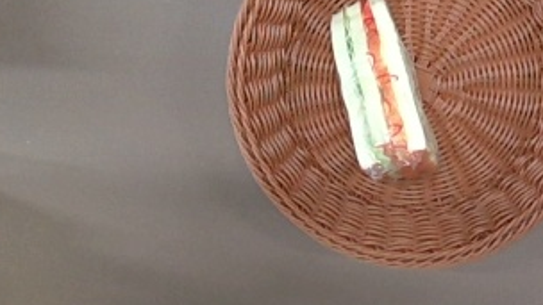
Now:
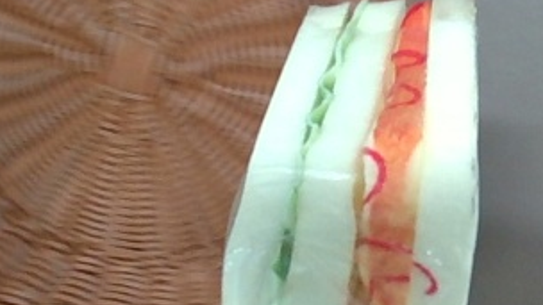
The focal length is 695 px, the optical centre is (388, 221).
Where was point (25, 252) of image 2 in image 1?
[341, 204]
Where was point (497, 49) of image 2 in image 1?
out of view
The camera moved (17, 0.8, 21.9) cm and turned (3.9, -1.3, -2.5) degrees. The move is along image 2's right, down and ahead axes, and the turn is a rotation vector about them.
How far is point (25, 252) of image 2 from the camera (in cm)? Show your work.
In image 1: (341, 204)
Lens distortion: small
Without the rotation = (341, 204) rotated by (-3.9, 1.3, 2.5) degrees = (357, 250)
Parallax in x = 357 - 25 = 332 px
Pixels from centre = 357 - 388 = -31 px
Depth = (focal length · move right - pixels from centre · move ahead) / parallax = (695 · 17 - (-31) · 21.9) / 332 = (11815 - (-678.9)) / 332 = 12493.9 / 332 = 37.6 cm
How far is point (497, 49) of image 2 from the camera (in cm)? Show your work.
In image 1: out of view, so can't triangulate
Depth ≈ 35.9 cm
